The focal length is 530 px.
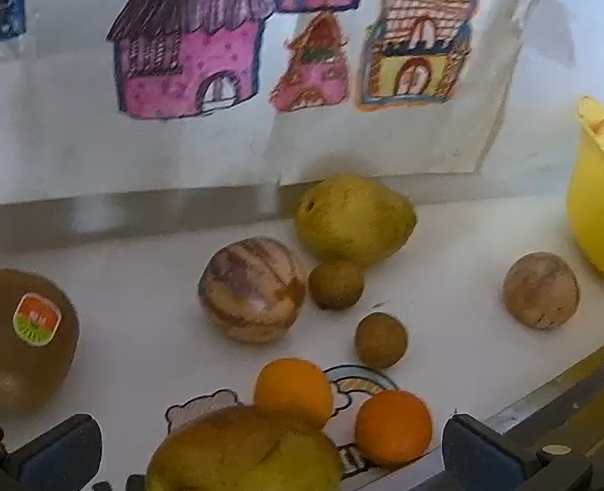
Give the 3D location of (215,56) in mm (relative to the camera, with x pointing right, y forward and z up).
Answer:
(-43, 253, 96)

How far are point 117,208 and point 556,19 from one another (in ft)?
1.118

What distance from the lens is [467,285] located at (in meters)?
0.328

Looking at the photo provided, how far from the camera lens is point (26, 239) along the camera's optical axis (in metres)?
0.269

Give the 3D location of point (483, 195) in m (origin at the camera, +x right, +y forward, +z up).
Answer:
(0.152, 0.424, 0.044)

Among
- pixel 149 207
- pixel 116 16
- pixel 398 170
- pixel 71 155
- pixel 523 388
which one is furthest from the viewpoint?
pixel 398 170

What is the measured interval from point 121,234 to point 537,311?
251mm

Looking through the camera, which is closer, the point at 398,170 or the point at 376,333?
the point at 376,333

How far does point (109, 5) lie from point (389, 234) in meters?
0.191

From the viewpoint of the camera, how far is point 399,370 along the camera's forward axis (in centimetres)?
26.2

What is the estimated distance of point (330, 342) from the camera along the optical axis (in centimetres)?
26.7

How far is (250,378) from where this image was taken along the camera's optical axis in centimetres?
23.9

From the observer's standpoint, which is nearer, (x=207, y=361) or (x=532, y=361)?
(x=207, y=361)

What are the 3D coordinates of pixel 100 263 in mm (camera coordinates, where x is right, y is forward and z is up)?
(-111, 278, -9)

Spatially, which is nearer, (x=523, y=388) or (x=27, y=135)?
(x=27, y=135)

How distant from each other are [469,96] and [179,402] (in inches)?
10.76

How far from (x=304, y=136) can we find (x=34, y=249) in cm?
16.9

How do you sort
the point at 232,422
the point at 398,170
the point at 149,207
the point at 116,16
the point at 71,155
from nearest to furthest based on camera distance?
the point at 232,422
the point at 116,16
the point at 71,155
the point at 149,207
the point at 398,170

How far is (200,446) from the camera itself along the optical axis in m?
0.152

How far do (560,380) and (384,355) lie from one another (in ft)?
0.342

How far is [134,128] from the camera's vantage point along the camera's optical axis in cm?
25.5

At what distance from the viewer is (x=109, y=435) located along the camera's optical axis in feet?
0.651

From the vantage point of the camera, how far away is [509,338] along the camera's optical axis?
0.296 m
